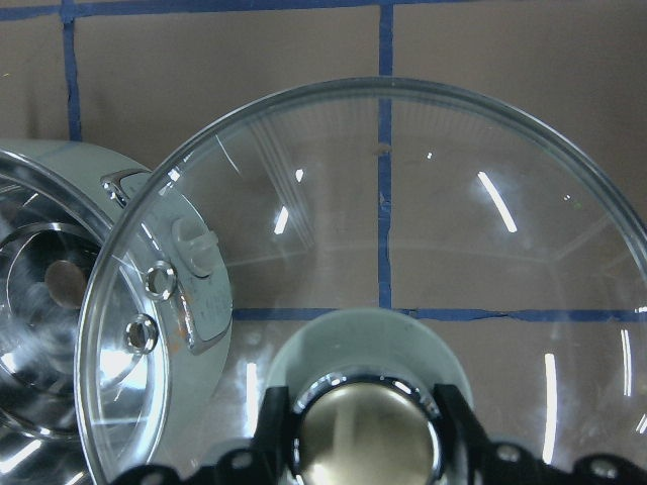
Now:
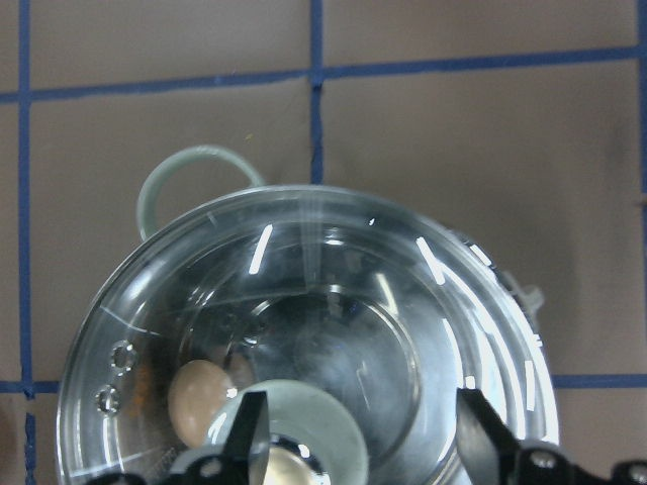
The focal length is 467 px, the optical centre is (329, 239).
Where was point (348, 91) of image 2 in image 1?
[99, 29]
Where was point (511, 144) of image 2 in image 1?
[256, 90]
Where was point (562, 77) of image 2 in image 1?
[306, 21]
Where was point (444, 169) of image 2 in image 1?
[194, 113]
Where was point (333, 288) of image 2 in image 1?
[59, 229]
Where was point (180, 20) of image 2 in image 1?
out of view
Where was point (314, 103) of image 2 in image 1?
[67, 41]
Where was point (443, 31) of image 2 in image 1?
out of view
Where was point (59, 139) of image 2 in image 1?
out of view
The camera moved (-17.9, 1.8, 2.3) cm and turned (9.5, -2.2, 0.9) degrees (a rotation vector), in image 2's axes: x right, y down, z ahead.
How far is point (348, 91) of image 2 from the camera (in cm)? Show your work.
Same point in image 1: (99, 29)
Lens distortion: small
Corrected for the turn = (99, 29) rotated by (-9.5, 2.2, -0.9) degrees = (131, 122)
Shift in x = 131 − 348 = -217 px
Pixels from centre = 131 − 329 = -198 px
Depth = (focal length × move right − pixels from centre × move ahead) / shift = (467 × (-17.9) − (-198) × 2.3) / (-217) = (-8359.3 − (-455.4)) / (-217) = -7903.9 / (-217) = 36.4 cm
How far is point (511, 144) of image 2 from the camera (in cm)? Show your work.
Same point in image 1: (256, 90)
Lens distortion: small
Corrected for the turn = (256, 90) rotated by (-9.5, 2.2, -0.9) degrees = (275, 173)
Shift in x = 275 − 511 = -236 px
Pixels from centre = 275 − 329 = -54 px
Depth = (focal length × move right − pixels from centre × move ahead) / shift = (467 × (-17.9) − (-54) × 2.3) / (-236) = (-8359.3 − (-124.2)) / (-236) = -8235.1 / (-236) = 34.9 cm
